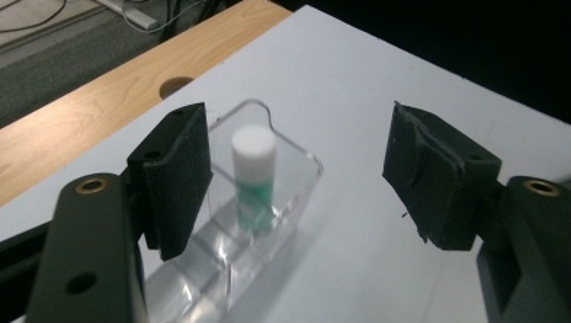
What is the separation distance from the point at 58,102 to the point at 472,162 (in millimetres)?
384

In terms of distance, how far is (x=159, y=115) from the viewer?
30.9 centimetres

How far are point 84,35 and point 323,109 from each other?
151.4cm

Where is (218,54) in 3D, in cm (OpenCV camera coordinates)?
(-8.8, -14.1, 41.2)

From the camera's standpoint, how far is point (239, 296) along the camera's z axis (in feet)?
0.720

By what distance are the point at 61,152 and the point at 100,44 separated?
134.9 cm

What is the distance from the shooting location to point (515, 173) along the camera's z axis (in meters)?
0.328

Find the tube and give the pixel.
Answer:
[253, 173]

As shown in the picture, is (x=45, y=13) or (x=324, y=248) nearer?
(x=324, y=248)

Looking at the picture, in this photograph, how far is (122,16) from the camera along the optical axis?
1.498m

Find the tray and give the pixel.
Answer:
(289, 194)

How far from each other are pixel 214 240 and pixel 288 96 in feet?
0.597

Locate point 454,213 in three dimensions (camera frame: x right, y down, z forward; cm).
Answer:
(4.4, 1.4, 8.4)

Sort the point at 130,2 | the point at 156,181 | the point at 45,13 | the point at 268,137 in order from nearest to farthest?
1. the point at 156,181
2. the point at 268,137
3. the point at 45,13
4. the point at 130,2

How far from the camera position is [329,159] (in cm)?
30.6

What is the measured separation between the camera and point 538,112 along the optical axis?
0.393 metres

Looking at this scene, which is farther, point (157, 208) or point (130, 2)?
point (130, 2)

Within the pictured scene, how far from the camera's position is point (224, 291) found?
0.192m

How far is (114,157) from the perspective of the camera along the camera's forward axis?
27.5 centimetres
